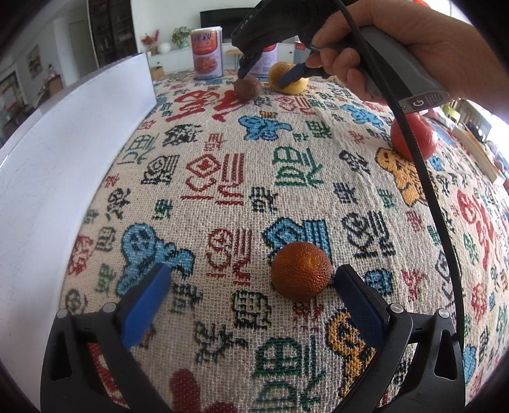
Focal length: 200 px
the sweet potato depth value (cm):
23
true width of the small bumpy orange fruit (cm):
3
